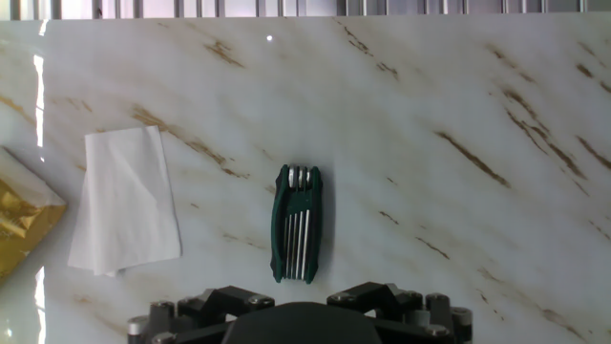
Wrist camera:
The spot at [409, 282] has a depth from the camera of 16.9 in.
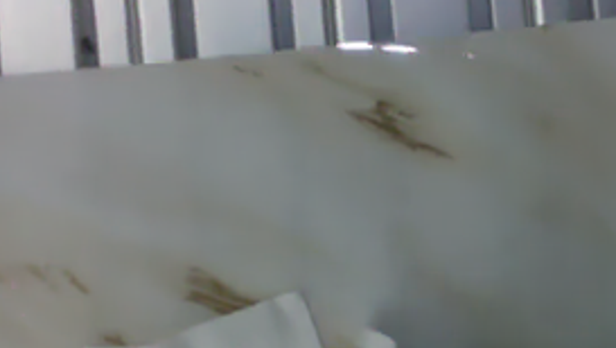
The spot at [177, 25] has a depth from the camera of 16.3 in.
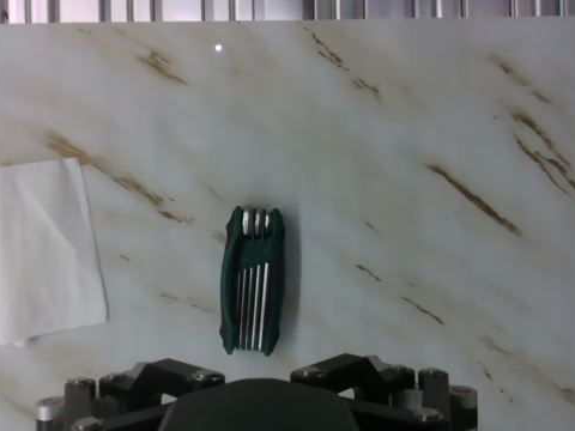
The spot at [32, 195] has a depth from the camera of 16.0 in.
